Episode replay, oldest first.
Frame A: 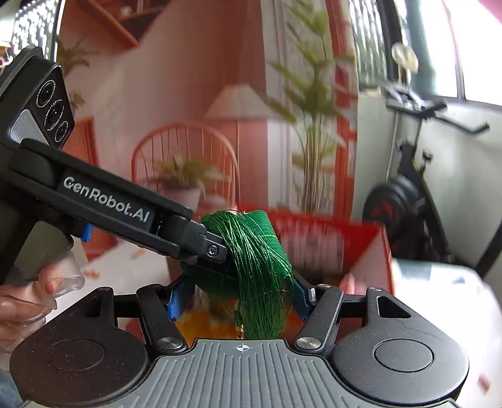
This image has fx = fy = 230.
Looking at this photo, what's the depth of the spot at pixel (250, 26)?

63.8 centimetres

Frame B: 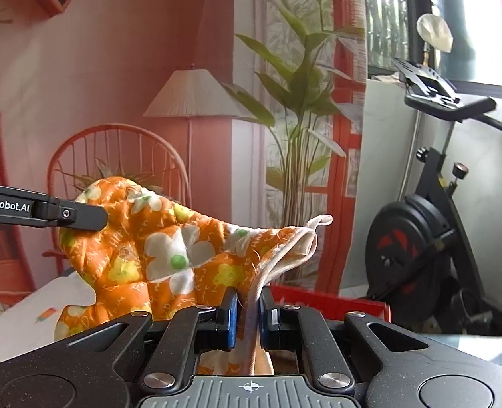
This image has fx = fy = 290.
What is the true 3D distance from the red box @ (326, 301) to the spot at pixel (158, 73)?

63.5 centimetres

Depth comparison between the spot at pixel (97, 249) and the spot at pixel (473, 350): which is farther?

the spot at pixel (473, 350)

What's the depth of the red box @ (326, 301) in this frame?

34.0 centimetres

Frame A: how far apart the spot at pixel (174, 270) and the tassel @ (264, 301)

22.8 centimetres

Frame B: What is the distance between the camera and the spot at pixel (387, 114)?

116.9 centimetres

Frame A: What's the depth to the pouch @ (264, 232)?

13.6 centimetres

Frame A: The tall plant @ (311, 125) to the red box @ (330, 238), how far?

55.6 centimetres

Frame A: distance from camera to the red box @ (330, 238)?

42.7 centimetres

